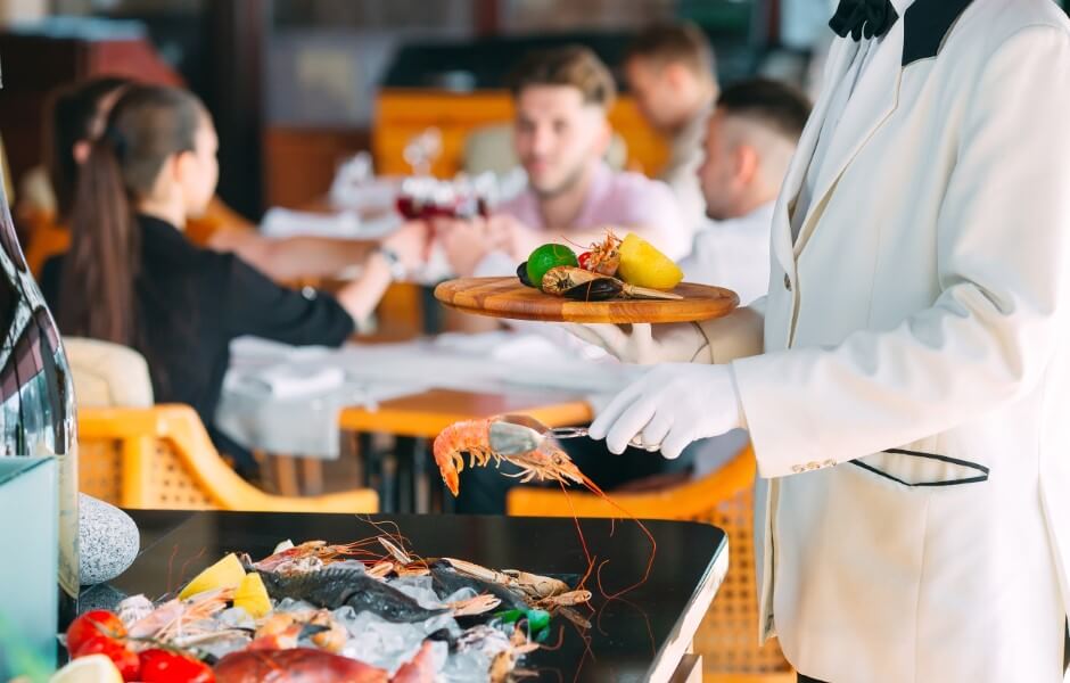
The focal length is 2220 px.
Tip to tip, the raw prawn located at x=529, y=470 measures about 0.25 m.
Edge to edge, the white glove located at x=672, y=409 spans 0.09 m.
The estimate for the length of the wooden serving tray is 0.32 m.
